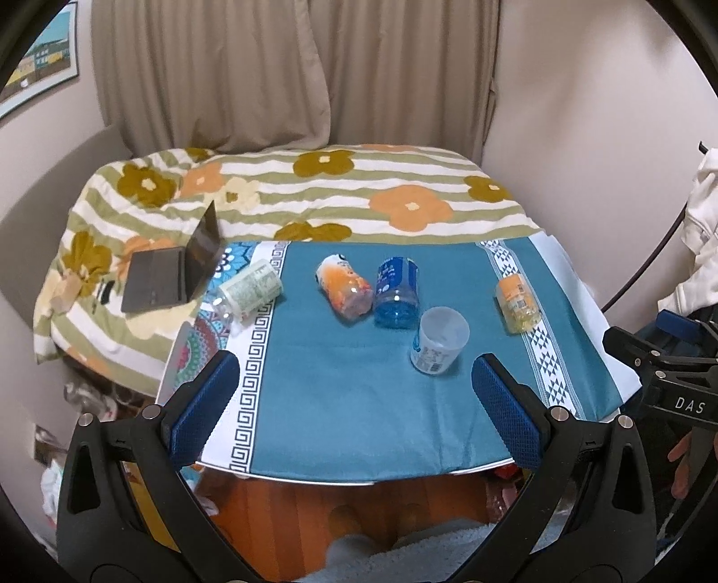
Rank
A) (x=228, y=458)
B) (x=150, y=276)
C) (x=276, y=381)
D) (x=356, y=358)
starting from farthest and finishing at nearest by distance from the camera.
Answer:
(x=150, y=276), (x=356, y=358), (x=276, y=381), (x=228, y=458)

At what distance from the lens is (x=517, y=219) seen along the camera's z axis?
859 mm

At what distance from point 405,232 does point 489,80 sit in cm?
112.4

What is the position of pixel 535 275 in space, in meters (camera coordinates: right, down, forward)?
(0.360, -0.003, 0.477)

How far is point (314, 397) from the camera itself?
12.69 inches

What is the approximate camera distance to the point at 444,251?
1.704 feet

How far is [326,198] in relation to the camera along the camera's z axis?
3.160ft

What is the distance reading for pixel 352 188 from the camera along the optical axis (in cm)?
100.8

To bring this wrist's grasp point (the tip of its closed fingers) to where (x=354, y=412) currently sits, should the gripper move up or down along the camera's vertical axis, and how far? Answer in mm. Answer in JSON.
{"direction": "down", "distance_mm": 132}

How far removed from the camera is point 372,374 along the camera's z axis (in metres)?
0.347

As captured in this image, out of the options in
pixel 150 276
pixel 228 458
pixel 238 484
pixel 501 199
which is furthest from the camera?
pixel 501 199

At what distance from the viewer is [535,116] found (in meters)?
0.913

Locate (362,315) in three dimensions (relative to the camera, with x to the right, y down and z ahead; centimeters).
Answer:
(0.7, 5.8, 41.1)

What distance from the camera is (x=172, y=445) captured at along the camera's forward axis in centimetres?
5.4

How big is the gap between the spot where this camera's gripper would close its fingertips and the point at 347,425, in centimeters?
22.1

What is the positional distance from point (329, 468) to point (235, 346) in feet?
0.702

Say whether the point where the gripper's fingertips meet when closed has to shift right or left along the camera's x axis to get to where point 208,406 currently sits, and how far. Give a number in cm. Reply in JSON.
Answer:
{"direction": "left", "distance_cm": 5.1}

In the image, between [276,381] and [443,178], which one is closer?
[276,381]

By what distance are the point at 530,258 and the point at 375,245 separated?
33.8 cm

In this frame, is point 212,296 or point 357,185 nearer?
point 212,296

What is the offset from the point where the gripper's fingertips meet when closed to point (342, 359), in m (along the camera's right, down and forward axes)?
(-0.020, 0.077, 0.231)

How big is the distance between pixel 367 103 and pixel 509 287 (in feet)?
4.355

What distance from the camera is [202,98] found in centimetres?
108.1

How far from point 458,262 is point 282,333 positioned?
33.8 centimetres

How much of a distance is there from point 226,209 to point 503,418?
1057 mm

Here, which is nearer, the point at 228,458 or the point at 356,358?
the point at 228,458

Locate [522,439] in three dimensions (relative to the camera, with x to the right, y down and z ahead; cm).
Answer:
(5.2, 5.2, 6.5)
